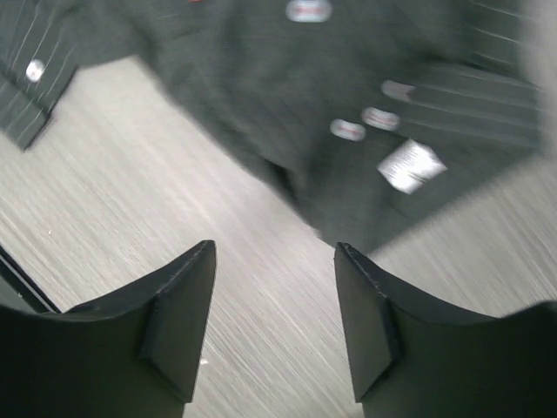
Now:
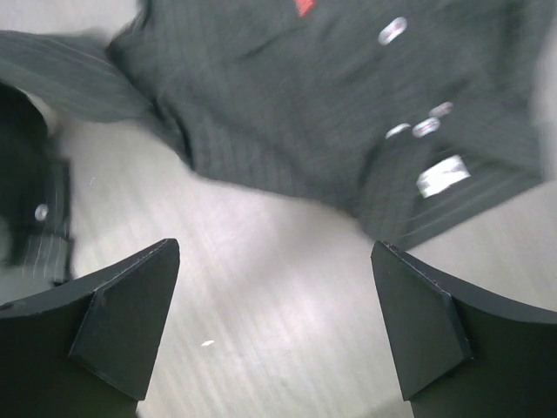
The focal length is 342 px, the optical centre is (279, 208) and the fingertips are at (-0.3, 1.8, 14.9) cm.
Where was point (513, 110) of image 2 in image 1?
[493, 78]
